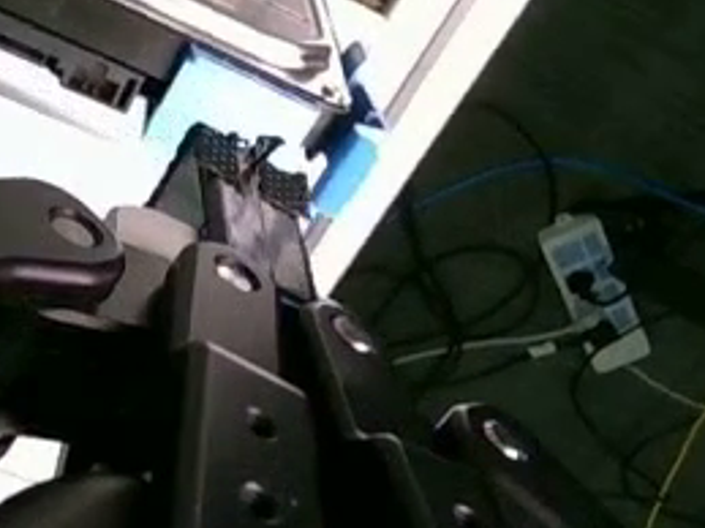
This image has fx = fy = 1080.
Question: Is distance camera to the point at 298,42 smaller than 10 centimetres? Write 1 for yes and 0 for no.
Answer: 0

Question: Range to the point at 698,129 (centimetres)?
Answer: around 130.2 centimetres

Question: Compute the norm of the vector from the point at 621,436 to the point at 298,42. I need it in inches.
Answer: around 55.4 inches

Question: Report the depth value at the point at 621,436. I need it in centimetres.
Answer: around 153.0 centimetres

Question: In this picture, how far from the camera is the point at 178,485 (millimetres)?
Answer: around 82 millimetres

